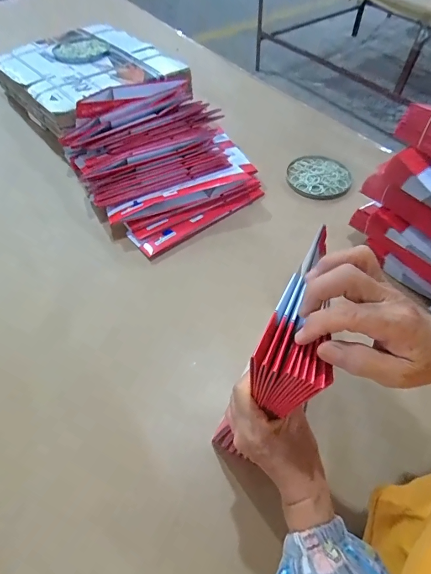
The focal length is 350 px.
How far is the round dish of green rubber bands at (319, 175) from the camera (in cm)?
94.8
